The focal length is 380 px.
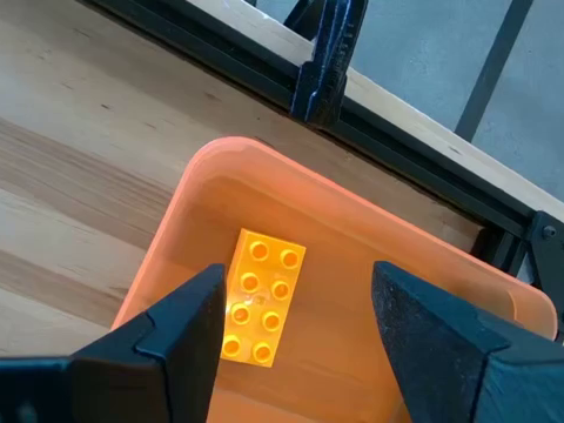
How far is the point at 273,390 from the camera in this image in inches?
8.57

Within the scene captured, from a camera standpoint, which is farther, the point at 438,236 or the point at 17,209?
the point at 438,236

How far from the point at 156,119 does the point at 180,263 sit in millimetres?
76

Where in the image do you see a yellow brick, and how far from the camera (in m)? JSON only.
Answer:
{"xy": [262, 297], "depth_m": 0.188}

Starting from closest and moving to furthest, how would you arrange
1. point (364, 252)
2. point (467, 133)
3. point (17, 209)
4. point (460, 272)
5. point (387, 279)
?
point (387, 279), point (17, 209), point (460, 272), point (364, 252), point (467, 133)

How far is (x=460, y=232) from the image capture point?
0.25 meters

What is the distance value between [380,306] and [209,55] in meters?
0.14

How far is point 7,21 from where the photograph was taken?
0.17 m

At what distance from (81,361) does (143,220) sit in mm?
167

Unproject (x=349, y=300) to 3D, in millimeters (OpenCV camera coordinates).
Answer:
(40, 53, 227)

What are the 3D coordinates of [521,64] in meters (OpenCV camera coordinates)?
(0.817, -0.505, 1.325)

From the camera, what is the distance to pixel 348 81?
216mm

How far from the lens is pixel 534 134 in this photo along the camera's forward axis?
1346 mm

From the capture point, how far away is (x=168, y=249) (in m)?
0.20

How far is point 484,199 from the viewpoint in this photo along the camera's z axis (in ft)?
0.76

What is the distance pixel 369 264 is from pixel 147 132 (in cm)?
14.6

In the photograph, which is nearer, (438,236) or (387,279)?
(387,279)

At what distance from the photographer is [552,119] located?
136.8 centimetres

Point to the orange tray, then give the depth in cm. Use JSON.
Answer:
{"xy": [354, 236], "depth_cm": 22.3}
